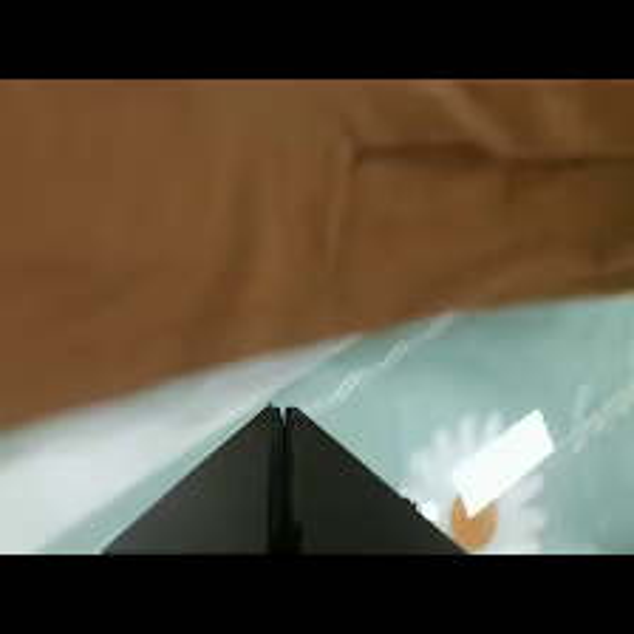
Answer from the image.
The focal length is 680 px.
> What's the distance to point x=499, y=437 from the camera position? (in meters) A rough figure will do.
Estimated at 0.43 m.
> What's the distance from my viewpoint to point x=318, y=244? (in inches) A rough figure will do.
14 in from the camera.
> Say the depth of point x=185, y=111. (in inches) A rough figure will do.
12 in, roughly.
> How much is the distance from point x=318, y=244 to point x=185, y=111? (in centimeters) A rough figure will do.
Estimated: 10 cm.
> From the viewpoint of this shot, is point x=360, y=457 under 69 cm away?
Yes.
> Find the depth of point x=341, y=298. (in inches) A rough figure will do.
The depth is 15 in.
